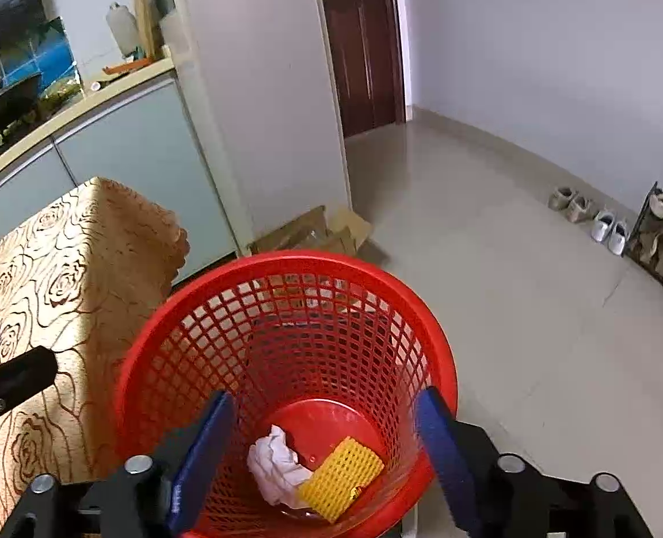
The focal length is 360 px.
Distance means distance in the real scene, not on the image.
Operator: How far is the spot at (77, 208) to the spot at (249, 31)? A rough figure will do.
Robot: About 521 millimeters.
Operator: How far apart are the spot at (368, 146) and the spot at (554, 335) in real space, point to point? A rough figure will do.
Robot: About 1390 millimeters.
Operator: Which of these is closer to the viewer: the spot at (368, 146) or the spot at (249, 31)?
Robot: The spot at (249, 31).
Operator: For this image, is the camera closer to the spot at (419, 69) or not, when compared with the spot at (77, 208)? Answer yes or no.
Robot: No.
Operator: Depth estimate for the spot at (554, 335), please. A rough figure will do.
Robot: About 897 millimeters.
